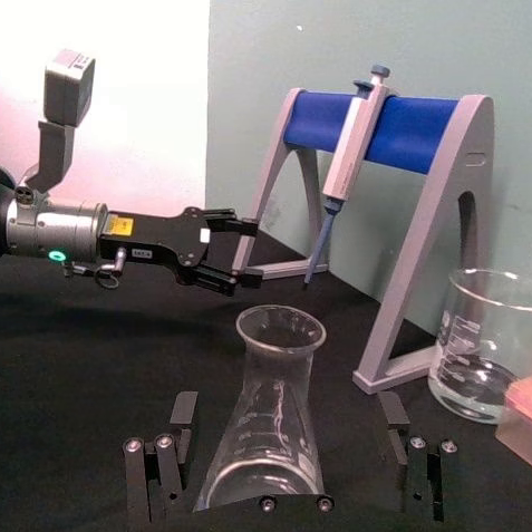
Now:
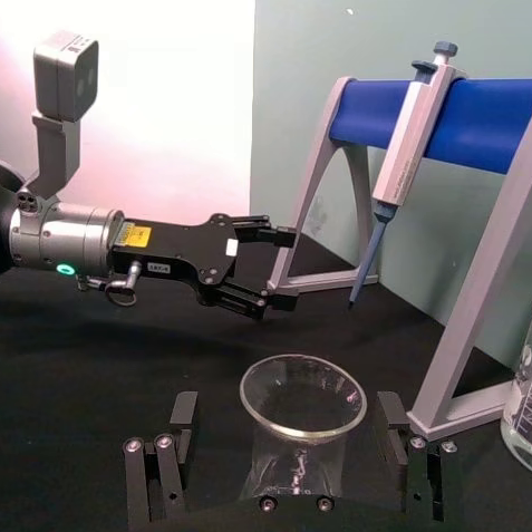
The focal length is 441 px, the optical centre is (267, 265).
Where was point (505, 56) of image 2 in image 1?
[429, 77]
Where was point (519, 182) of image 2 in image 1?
[437, 181]
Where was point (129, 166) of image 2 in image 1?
[87, 165]
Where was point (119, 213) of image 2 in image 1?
[104, 206]
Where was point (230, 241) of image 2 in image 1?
[203, 230]
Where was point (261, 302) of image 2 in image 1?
[233, 280]
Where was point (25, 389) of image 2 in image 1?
[16, 367]
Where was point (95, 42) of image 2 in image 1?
[93, 60]
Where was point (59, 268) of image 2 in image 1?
[51, 254]
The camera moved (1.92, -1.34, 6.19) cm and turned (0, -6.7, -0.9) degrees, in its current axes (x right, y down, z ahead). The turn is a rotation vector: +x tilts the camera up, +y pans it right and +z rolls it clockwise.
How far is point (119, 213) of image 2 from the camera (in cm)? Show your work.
Same point in image 1: (104, 206)
Lens distortion: small
With the camera's turn undone = (104, 206) rotated by (0, 6.7, 0.9) degrees = (161, 206)
Shift in x = 161 - 119 = 42 px
Pixels from centre = 161 - 267 = -106 px
Depth = (focal length × move right - pixels from centre × move ahead) / shift = (441 × 1.92 - (-106) × 6.19) / 42 = (846.72 - (-656.14)) / 42 = 1502.86 / 42 = 35.8 cm
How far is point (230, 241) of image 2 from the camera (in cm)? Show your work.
Same point in image 1: (203, 230)
Lens distortion: small
With the camera's turn undone = (203, 230) rotated by (0, 6.7, 0.9) degrees = (256, 230)
Shift in x = 256 - 230 = 26 px
Pixels from centre = 256 - 267 = -11 px
Depth = (focal length × move right - pixels from centre × move ahead) / shift = (441 × 1.92 - (-11) × 6.19) / 26 = (846.72 - (-68.09)) / 26 = 914.81 / 26 = 35.2 cm
